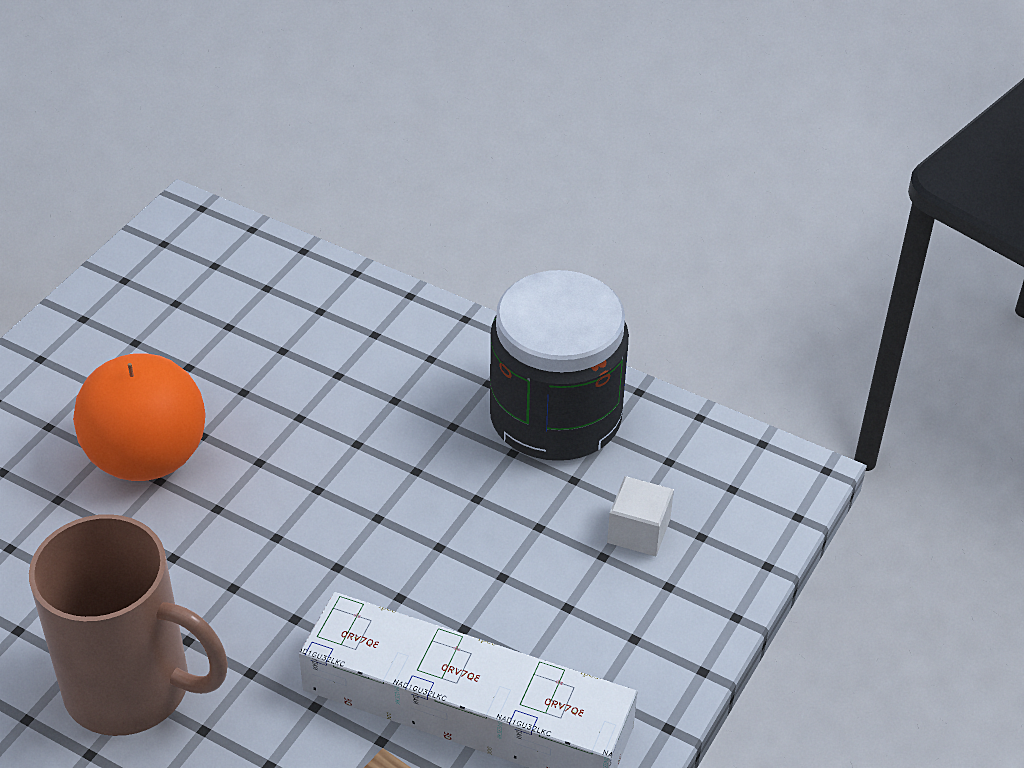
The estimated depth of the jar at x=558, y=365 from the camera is 45 in.
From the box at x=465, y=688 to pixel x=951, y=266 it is 67 in.
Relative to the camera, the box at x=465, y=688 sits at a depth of 41 in.
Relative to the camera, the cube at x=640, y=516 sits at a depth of 45 in.
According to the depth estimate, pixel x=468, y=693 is 41 in from the camera.
